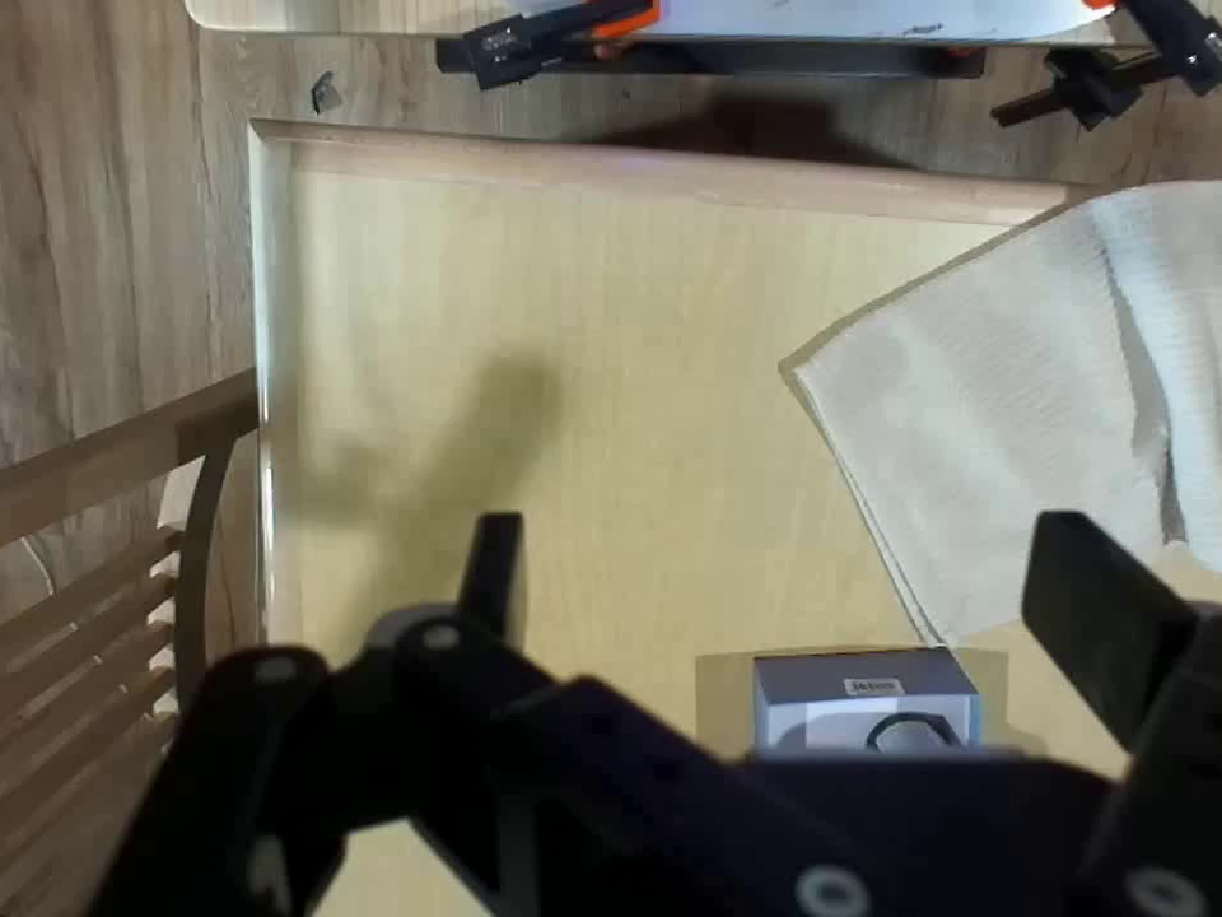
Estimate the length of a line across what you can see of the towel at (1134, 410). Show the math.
Real span ≈ 20.2 cm
Edges: (1082, 205), (1168, 541)
Apparent span = sqrt((1168 - 1082)^2 + (541 - 205)^2) = 347 px
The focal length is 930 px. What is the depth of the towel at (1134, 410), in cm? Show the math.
Distance from the camera = focal length * real span / apparent span = 930 * 20.2 / 347 = 54.1 cm
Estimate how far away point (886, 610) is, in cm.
57.9
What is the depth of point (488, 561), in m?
0.138
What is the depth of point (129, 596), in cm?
79.1
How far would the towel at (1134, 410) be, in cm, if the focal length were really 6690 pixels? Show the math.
Distance from the camera = focal length * real span / apparent span = 6690 * 20.2 / 347 = 389.4 cm
